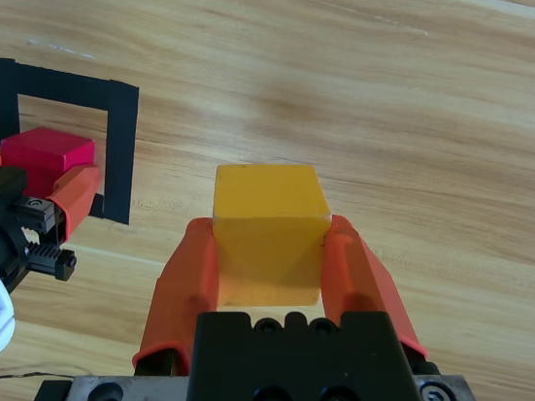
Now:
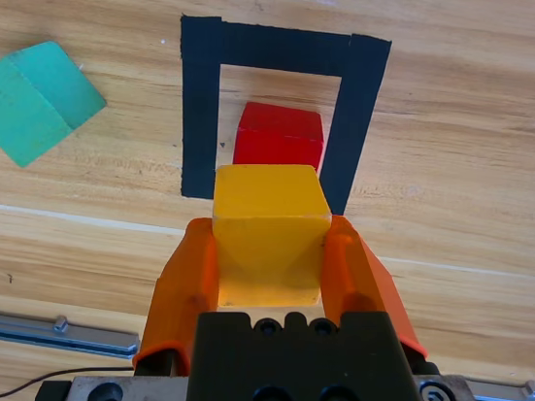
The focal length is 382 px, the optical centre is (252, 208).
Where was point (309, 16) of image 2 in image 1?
[77, 64]
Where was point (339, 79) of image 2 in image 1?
[106, 112]
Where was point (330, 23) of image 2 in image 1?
[93, 71]
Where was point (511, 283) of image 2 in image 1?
hidden
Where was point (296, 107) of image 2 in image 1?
[78, 131]
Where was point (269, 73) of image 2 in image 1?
[54, 103]
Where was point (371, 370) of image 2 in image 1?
on the gripper
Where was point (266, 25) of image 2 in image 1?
[47, 68]
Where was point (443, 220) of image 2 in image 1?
hidden
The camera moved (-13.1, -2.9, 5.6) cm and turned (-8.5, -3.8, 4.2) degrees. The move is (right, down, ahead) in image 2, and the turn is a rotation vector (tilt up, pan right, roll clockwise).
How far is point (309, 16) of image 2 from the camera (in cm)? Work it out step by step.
Match in image 1: (77, 64)
Lens distortion: small
Corrected for the turn = (77, 64) rotated by (8.5, 3.8, -4.2) degrees = (84, 14)
Parallax in x = 84 - 309 = -225 px
Pixels from centre = 84 - 252 = -168 px
Depth = (focal length * move right - pixels from centre * move ahead) / parallax = (382 * (-13.1) - (-168) * 5.6) / (-225) = (-5004.2 - (-940.8)) / (-225) = -4063.4 / (-225) = 18.1 cm
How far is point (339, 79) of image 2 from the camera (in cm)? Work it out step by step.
Match in image 1: (106, 112)
Lens distortion: small
Corrected for the turn = (106, 112) rotated by (8.5, 3.8, -4.2) degrees = (119, 63)
Parallax in x = 119 - 339 = -220 px
Pixels from centre = 119 - 252 = -133 px
Depth = (focal length * move right - pixels from centre * move ahead) / parallax = (382 * (-13.1) - (-133) * 5.6) / (-220) = (-5004.2 - (-744.8)) / (-220) = -4259.4 / (-220) = 19.4 cm
